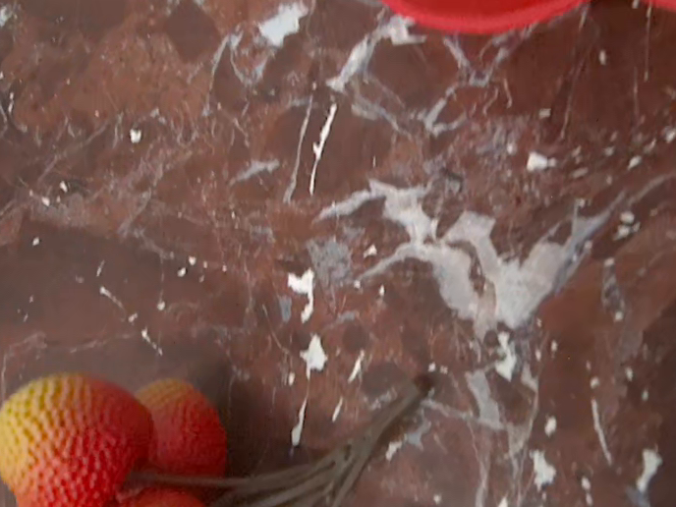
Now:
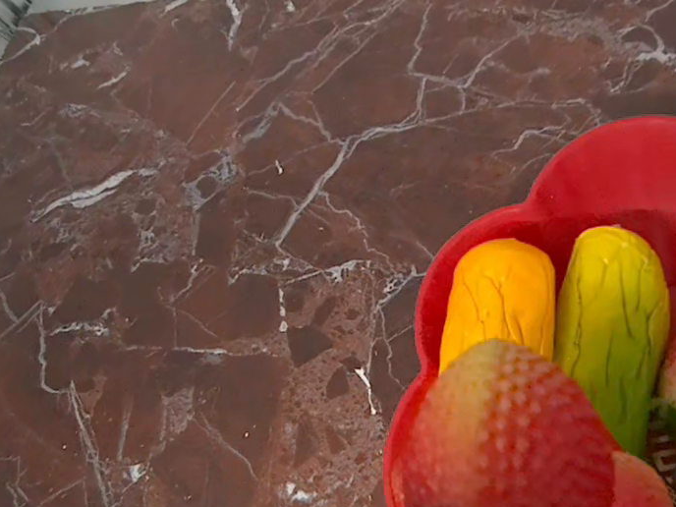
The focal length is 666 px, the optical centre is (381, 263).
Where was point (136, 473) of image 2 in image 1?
[2, 16]
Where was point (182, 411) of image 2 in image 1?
out of view
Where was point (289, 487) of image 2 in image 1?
out of view
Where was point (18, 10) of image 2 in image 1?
out of view
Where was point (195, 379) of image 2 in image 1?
out of view
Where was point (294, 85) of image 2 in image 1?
out of view
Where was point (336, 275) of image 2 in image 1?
out of view
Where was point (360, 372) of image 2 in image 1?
out of view
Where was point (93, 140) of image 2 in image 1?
out of view
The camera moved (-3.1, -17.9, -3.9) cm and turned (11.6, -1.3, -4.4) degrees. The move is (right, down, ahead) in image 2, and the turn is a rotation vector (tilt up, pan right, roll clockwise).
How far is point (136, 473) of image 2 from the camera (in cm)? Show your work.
Same point in image 1: (2, 16)
Lens distortion: small, but non-square pixels can throw off triangulation
Depth ≈ 40.1 cm
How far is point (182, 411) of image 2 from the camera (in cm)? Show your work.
Same point in image 1: out of view, so can't triangulate
Depth ≈ 40.6 cm
